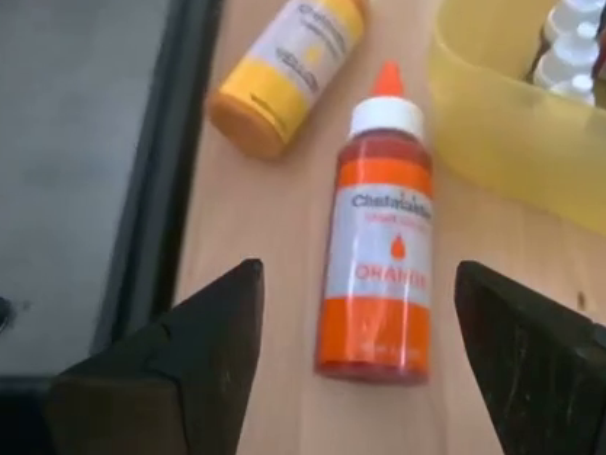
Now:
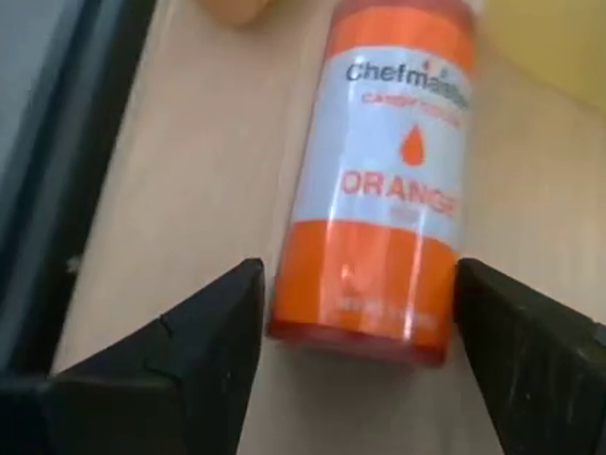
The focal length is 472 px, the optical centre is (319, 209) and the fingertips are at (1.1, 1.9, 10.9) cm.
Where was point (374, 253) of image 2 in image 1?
[379, 315]
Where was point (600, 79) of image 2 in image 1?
[515, 184]
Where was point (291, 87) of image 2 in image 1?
[306, 199]
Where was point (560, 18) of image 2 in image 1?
[483, 153]
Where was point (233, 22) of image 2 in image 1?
[264, 158]
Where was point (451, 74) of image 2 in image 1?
[418, 198]
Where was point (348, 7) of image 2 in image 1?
[347, 156]
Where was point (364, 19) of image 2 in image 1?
[359, 166]
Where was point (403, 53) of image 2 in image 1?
[386, 187]
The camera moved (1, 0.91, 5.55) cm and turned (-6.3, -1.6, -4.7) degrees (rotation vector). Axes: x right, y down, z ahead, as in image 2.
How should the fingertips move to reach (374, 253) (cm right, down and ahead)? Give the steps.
Match in image 1: (379, 315)
Lens distortion: small
Without the rotation = (379, 315) rotated by (6.3, 1.6, 4.7) degrees = (385, 267)
Disparity in y = 267 − 253 = 14 px
Pixels from centre = 267 − 209 = 58 px
Depth = (focal length × move down − pixels from centre × move ahead) / disparity = (472 × 0.91 − 58 × 5.55) / 14 = (429.52 − 321.9) / 14 = 107.62 / 14 = 7.7 cm
Right of the camera = (x − centre x) × depth / focal length = (374 − 319) × 7.7 / 472 = 0.9 cm
Down from the camera = (y − centre y) × depth / focal length = (253 − 209) × 7.7 / 472 = 0.7 cm
From the fingertips = (right, down, depth) − fingertips = (0.9, 0.7, 7.7) − (1.1, 1.9, 10.9) = (-0.2, -1.2, -3.2) cm
Between the fingers? no
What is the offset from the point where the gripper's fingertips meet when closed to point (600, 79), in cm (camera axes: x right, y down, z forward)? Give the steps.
Match in image 1: (515, 184)
Lens distortion: small
Without the rotation = (515, 184) rotated by (6.3, 1.6, 4.7) degrees = (536, 148)
Disparity in y = 148 − 79 = 69 px
Pixels from centre = 148 − 209 = -61 px
Depth = (focal length × move down − pixels from centre × move ahead) / disparity = (472 × 0.91 − (-61) × 5.55) / 69 = (429.52 − (-338.55)) / 69 = 768.07 / 69 = 11.1 cm
Right of the camera = (x − centre x) × depth / focal length = (600 − 319) × 11.1 / 472 = 6.6 cm
Down from the camera = (y − centre y) × depth / focal length = (79 − 209) × 11.1 / 472 = -3.1 cm
From the fingertips = (right, down, depth) − fingertips = (6.6, -3.1, 11.1) − (1.1, 1.9, 10.9) = (5.5, -5.0, 0.2) cm
Between the fingers? no
